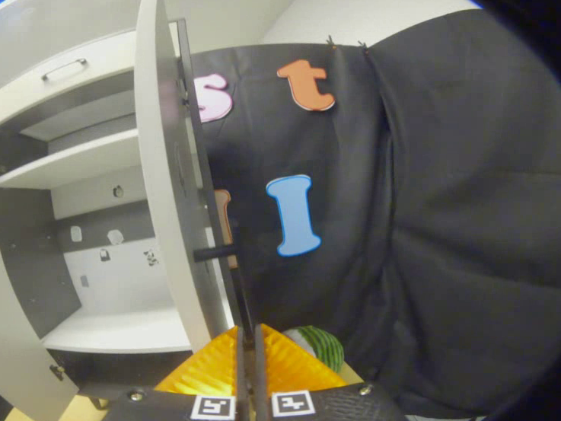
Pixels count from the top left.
Measure the straight-line distance from the spot at (x=319, y=268) to the green striped watermelon-like ball seen at (x=320, y=344). Measure in cm. Just the number. Answer: 30.1
Measure the straight-line distance from the spot at (x=108, y=224) to the spot at (x=423, y=234). Measure in cm. Just the number. Answer: 94.4
Measure the straight-line distance from the spot at (x=398, y=135) to the spot at (x=151, y=280). Measure in cm. Just the number. Answer: 95.0
Measure the straight-line distance from the spot at (x=358, y=94) to the spot at (x=334, y=345). Measure in cm. Just the number. Answer: 95.7
